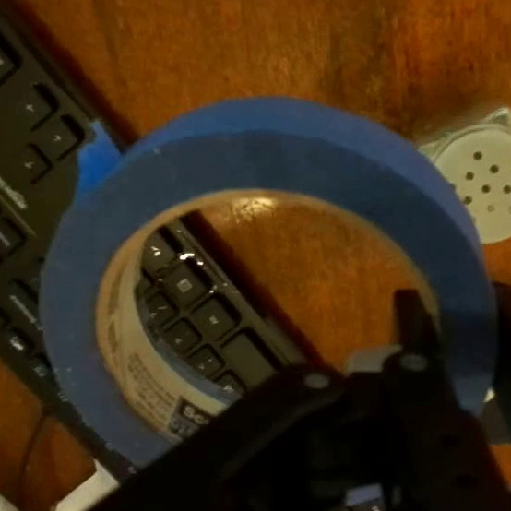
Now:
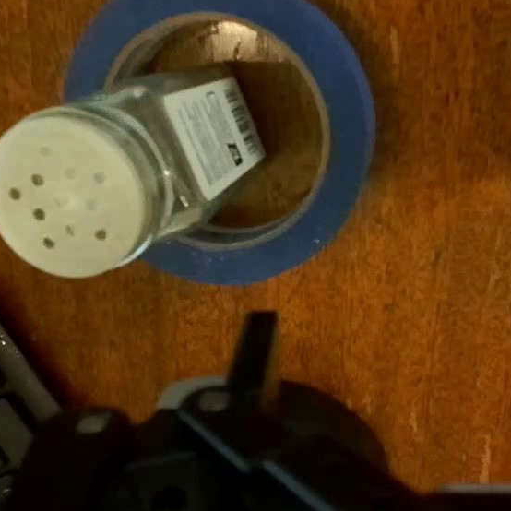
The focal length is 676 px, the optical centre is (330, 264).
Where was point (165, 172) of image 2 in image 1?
moved
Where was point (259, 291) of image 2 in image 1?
hidden
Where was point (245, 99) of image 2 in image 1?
hidden
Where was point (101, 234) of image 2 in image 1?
moved
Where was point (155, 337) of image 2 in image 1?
[358, 262]
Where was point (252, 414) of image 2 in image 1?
on the gripper
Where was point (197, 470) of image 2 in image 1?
on the gripper
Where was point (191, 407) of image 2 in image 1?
on the gripper
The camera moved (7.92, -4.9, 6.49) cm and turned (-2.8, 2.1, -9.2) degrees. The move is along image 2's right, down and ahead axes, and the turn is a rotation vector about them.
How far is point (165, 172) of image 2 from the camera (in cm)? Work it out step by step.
In image 1: it moved, so can't triangulate
Depth by eye ≈ 17.9 cm
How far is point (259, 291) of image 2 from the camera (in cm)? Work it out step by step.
In image 1: hidden, so can't triangulate
Depth by eye ≈ 28.0 cm
